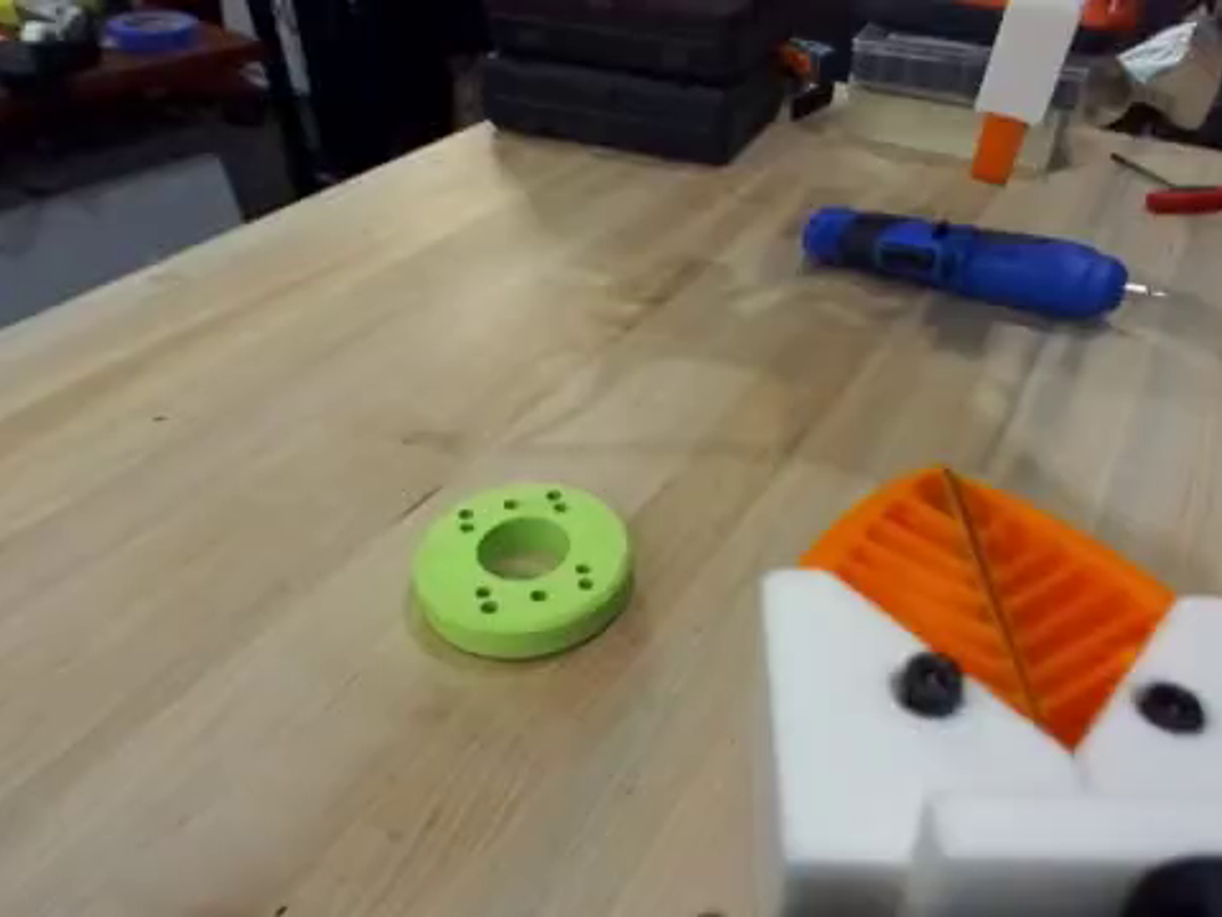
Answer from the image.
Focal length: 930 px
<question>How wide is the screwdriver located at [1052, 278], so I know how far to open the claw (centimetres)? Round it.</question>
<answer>Just about 4 centimetres.</answer>
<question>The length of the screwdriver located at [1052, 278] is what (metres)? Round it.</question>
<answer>0.24 metres end to end.</answer>
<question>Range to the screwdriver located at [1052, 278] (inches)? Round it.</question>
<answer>Its depth is about 22 inches.</answer>
